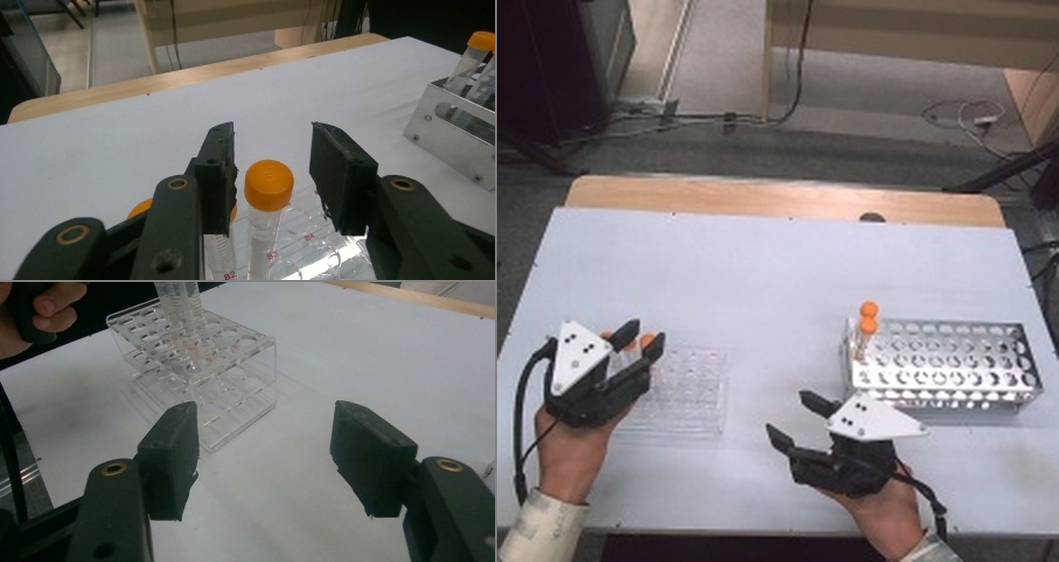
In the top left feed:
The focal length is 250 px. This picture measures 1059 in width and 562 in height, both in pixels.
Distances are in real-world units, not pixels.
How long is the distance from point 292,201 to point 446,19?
1.23 meters

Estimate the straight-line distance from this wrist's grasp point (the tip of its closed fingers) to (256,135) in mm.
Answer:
204

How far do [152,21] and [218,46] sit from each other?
1.00 meters

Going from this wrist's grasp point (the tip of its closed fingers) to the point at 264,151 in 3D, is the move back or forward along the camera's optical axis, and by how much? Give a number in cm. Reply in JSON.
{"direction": "forward", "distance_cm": 18.3}

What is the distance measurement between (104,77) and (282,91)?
1.94 metres

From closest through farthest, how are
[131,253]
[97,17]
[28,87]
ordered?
[131,253] → [28,87] → [97,17]

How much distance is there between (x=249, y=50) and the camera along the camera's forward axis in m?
2.23

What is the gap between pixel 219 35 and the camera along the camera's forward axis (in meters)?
1.55

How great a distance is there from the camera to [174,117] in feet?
1.13

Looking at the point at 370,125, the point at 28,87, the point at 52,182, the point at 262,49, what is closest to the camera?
the point at 52,182

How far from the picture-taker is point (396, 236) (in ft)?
0.19

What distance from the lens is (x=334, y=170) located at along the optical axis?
85 mm

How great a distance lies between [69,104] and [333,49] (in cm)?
53.6

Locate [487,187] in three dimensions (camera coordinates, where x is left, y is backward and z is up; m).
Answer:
(-0.240, -0.252, -0.047)

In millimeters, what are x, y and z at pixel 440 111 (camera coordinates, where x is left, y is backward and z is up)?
(-210, -273, 31)

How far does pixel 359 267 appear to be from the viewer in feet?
0.64

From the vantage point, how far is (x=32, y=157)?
0.934 ft

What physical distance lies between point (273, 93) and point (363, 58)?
0.23 m

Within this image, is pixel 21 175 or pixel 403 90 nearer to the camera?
pixel 21 175

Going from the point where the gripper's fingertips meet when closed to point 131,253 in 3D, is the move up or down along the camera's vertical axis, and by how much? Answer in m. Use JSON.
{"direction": "down", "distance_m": 0.021}

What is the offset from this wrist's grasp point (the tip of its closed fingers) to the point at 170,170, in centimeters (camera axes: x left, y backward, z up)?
(9.2, -15.9, -2.5)

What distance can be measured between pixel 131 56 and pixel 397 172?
241.1 cm

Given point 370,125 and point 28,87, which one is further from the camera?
point 28,87

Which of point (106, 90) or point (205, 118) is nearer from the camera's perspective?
point (205, 118)

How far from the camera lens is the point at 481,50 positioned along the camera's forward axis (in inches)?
9.28

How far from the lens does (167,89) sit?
439mm

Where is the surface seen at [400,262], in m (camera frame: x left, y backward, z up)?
(-0.038, -0.062, -0.030)
